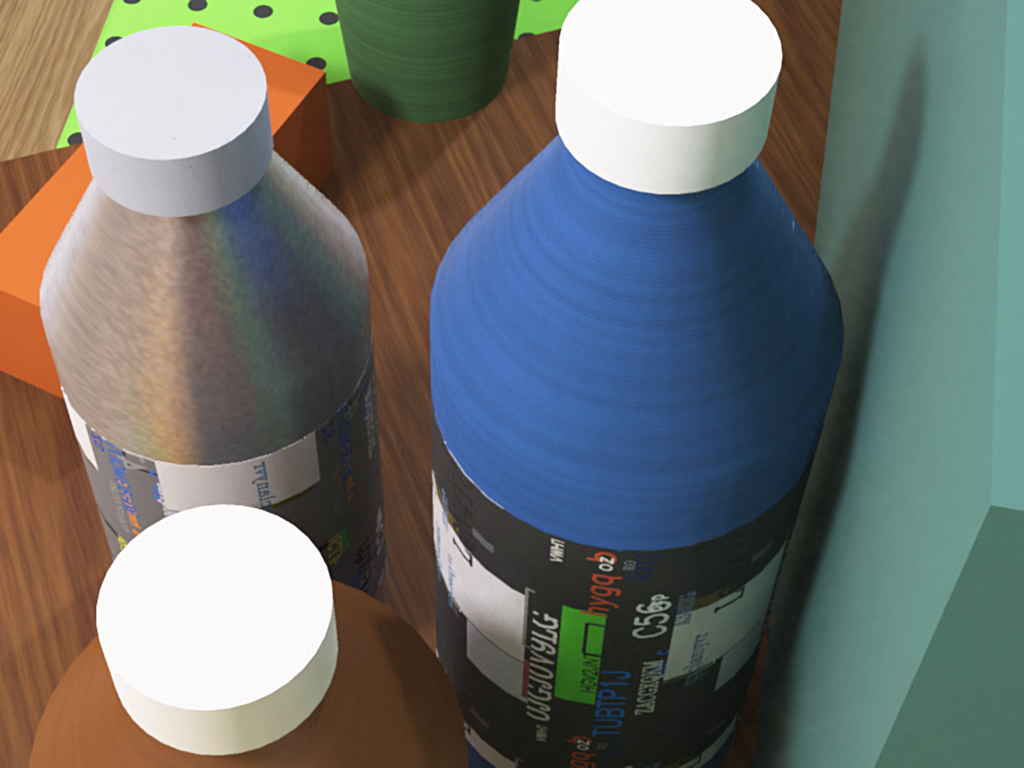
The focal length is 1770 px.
Work out how far the bottle near (627, 402) is from the camera's viewpoint.
A) 25.9 cm
B) 55.4 cm
A)
How much farther away does point (322, 323) sit than point (957, 469)?
A) 20.7 cm
B) 12.5 cm
B)
Which one is closer to the lens, point (709, 712) or point (921, 759), in this image?
A) point (921, 759)
B) point (709, 712)
A)
Which is nearer to the camera, would you say: point (855, 34) or point (190, 221)?
A) point (855, 34)
B) point (190, 221)
B)
Depth of point (381, 420) from the viewer?
A) 83.8 cm
B) 43.1 cm
B)
Could you work out the distance between point (957, 469) and the bottle near (627, 402)?
A) 8.6 cm
B) 6.0 cm
C) 4.1 cm
A)
